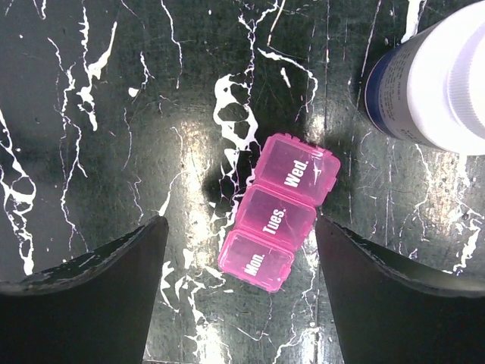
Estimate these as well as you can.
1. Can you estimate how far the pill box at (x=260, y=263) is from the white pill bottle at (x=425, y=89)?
115 millimeters
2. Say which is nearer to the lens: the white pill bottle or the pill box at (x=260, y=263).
the white pill bottle
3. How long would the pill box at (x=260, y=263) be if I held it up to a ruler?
40 millimeters
